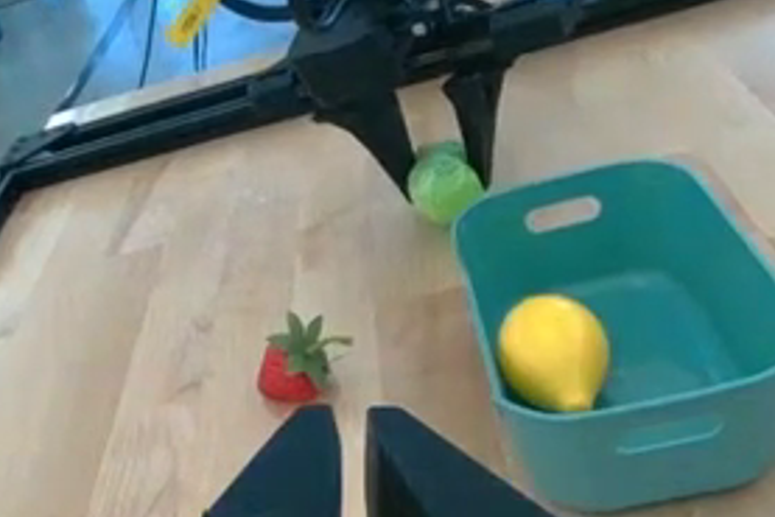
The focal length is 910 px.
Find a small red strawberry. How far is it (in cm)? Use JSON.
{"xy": [295, 367], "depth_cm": 41.4}
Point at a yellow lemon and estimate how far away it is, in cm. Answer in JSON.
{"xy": [555, 339], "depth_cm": 35.0}
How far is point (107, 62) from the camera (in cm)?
381.8
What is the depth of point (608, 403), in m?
0.362
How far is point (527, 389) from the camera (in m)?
0.353
